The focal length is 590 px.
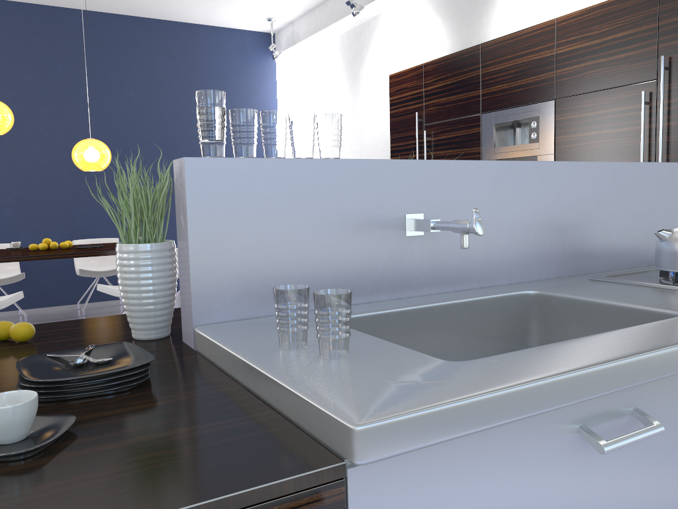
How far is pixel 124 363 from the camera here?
1107 mm

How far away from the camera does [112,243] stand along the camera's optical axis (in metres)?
6.25

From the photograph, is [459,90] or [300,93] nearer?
[459,90]

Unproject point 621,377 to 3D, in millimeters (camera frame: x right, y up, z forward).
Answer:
(486, -211, 1010)

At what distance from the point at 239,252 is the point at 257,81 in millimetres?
7137

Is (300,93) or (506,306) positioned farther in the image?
(300,93)

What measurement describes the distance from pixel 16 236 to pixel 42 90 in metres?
1.72

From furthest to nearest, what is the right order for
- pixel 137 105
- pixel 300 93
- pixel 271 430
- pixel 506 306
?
pixel 300 93 → pixel 137 105 → pixel 506 306 → pixel 271 430

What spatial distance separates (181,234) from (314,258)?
34cm

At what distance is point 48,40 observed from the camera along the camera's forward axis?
6799mm

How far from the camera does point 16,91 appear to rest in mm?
6676

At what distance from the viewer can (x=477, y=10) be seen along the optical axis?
5.19m

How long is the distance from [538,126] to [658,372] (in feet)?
12.8

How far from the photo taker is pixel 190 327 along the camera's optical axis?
4.57 ft

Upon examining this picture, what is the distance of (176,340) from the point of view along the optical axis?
4.81 ft

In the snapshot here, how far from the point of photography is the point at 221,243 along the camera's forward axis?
139cm

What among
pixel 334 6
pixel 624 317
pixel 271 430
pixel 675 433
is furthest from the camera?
pixel 334 6

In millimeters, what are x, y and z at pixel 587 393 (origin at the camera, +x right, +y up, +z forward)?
(410, -229, 967)

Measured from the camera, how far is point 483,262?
1813mm

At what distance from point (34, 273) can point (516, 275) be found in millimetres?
6502

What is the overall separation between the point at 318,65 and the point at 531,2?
142 inches

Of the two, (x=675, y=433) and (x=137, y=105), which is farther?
(x=137, y=105)

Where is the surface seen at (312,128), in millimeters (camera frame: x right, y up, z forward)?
(-69, 325, 1512)
